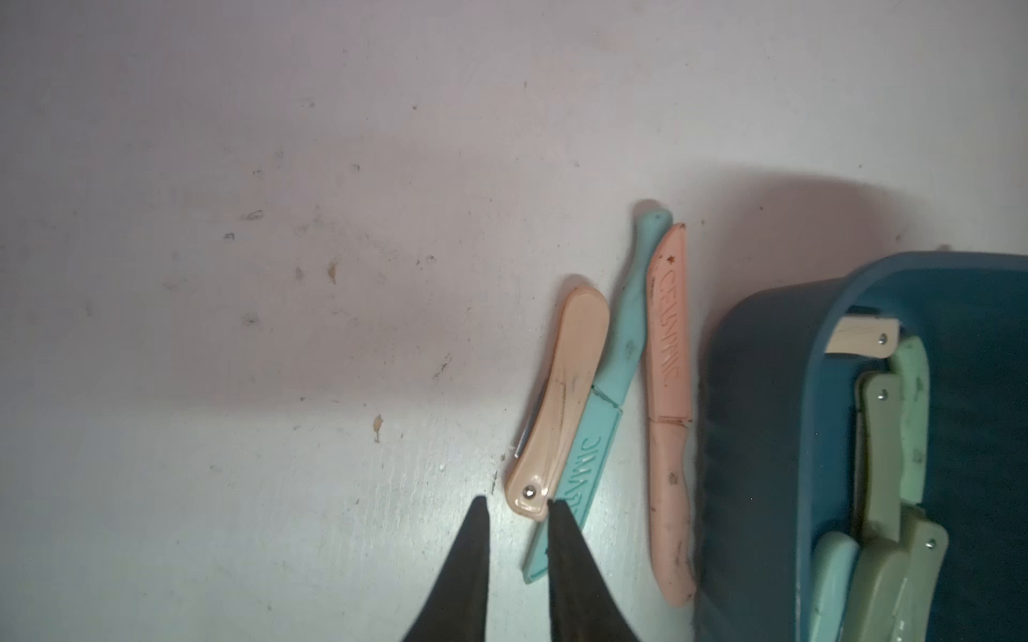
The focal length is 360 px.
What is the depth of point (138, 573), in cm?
13.4
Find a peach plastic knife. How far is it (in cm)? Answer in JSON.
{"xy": [669, 391], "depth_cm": 16.4}
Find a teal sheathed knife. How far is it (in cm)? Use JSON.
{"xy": [626, 339], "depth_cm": 16.3}
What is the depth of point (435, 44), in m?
0.152
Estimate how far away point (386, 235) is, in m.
0.150
